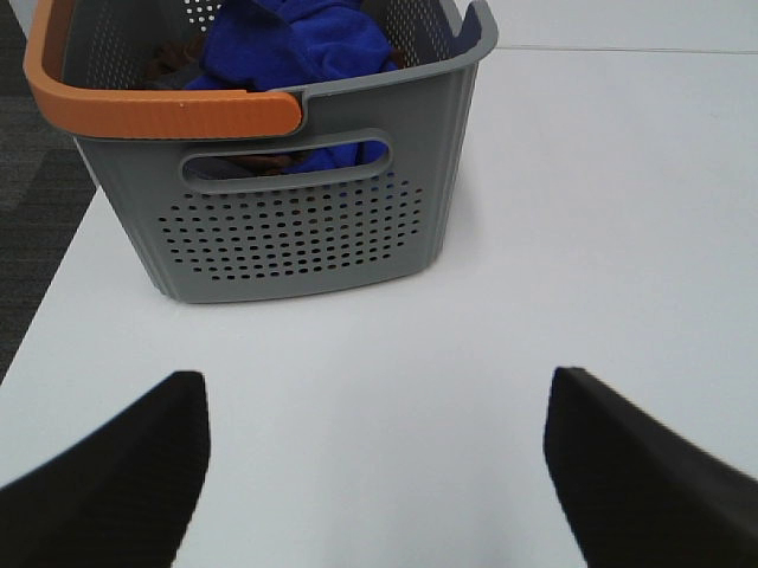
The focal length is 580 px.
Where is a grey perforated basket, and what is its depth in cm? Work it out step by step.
Location: (303, 233)
Edges: (139, 254), (470, 99)
Size in pixels = √((470 - 139)² + (254 - 99)²) = 365 px
Real size ≈ 24.1 cm
Distance = focal length × real size / size in pixels = 580 × 24.1 / 365 = 38.3 cm
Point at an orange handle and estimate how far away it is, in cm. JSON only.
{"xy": [98, 113], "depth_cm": 29.3}
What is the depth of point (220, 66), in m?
0.483
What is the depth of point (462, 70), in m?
0.318
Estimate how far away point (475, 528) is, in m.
0.342
